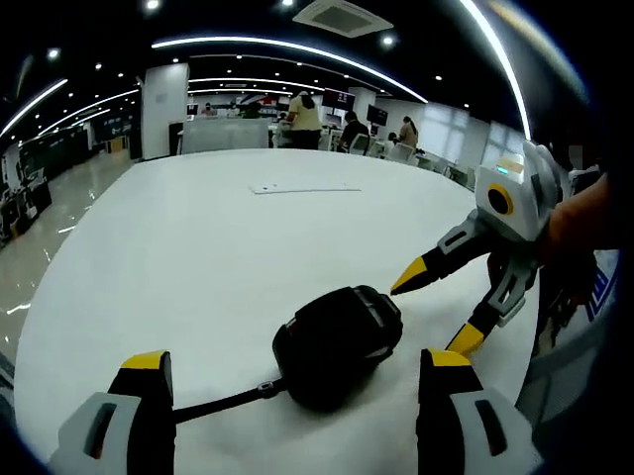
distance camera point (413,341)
roughly 19 centimetres
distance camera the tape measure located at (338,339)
roughly 10 centimetres
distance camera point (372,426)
roughly 12 centimetres
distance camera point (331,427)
roughly 11 centimetres
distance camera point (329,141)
roughly 348 centimetres
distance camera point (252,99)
roughly 522 centimetres
